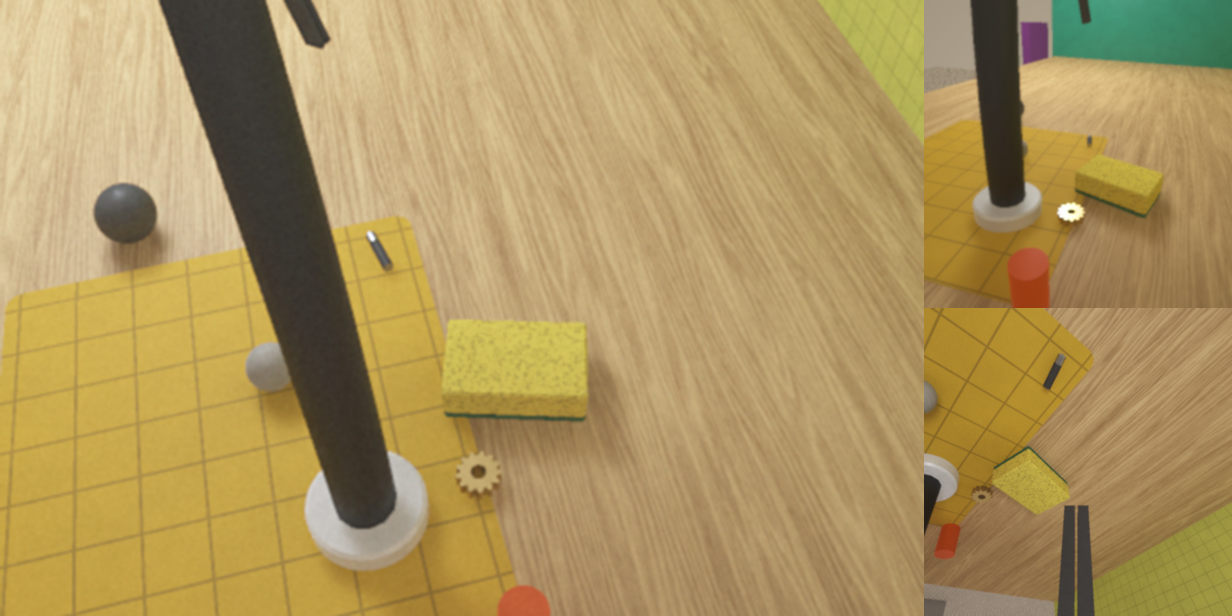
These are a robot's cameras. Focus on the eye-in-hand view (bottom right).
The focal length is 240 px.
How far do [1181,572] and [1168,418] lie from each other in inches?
16.72

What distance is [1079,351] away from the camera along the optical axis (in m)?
0.286

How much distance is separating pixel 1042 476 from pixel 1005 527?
0.203 metres

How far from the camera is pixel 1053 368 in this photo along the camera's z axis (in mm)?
286

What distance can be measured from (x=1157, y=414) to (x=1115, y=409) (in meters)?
0.070

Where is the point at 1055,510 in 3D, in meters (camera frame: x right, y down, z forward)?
(-0.046, 0.100, 0.491)

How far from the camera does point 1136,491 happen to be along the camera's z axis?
493 mm

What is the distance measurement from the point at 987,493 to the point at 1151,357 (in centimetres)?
32.6

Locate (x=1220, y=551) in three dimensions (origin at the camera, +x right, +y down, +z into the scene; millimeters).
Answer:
(333, 209, 555)

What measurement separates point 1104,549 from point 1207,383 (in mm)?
472

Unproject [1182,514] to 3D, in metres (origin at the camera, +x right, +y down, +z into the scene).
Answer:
(0.258, 0.130, 0.586)

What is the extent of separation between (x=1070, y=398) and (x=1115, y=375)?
6.7 cm

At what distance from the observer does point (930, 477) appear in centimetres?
34.7

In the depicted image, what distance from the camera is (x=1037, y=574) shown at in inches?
26.68

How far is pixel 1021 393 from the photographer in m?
0.310

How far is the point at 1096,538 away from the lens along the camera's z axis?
0.596 metres

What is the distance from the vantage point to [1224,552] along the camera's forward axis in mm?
549

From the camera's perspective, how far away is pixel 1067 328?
0.269 meters
